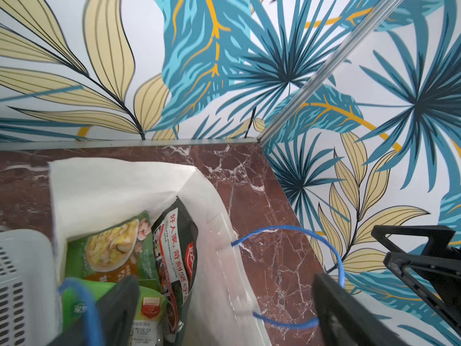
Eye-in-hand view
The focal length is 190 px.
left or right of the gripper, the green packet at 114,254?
Left.
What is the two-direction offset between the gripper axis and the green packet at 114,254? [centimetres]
Left: 18.3 cm / down: 17.1 cm.
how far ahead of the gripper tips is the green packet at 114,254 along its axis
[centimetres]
16.8 cm.
